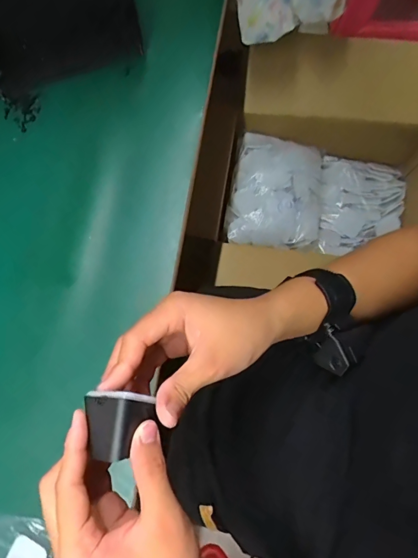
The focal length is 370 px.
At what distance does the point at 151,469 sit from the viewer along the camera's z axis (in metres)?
0.230

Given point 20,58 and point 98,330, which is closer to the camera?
point 98,330

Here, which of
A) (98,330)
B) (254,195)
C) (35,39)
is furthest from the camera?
(254,195)

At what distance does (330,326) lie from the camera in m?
0.338

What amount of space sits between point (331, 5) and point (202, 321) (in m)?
0.825

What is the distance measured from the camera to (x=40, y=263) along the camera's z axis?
0.500 m

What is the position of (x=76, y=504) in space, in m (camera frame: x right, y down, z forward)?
(-0.081, 0.137, 0.223)

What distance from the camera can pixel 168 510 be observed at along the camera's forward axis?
22.2cm

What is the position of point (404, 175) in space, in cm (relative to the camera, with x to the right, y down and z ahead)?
(56.2, -29.8, 104.9)

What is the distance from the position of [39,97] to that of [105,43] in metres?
0.128

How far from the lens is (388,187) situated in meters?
1.028

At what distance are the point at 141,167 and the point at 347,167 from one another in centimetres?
73.6

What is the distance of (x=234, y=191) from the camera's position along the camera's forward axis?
986 mm

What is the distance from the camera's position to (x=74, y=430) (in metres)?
0.242

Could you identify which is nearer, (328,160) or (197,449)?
(197,449)

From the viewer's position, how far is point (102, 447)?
237 millimetres

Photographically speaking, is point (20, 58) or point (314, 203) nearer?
point (20, 58)

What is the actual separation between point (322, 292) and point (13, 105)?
1.738 ft

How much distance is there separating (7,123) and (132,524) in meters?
0.552

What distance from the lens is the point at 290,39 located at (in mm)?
837

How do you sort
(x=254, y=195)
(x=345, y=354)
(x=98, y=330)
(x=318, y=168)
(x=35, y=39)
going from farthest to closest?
(x=318, y=168) > (x=254, y=195) > (x=35, y=39) > (x=98, y=330) > (x=345, y=354)

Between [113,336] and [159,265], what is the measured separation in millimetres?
113

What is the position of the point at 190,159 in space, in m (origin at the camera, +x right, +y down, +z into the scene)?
(-0.026, -0.171, 0.526)
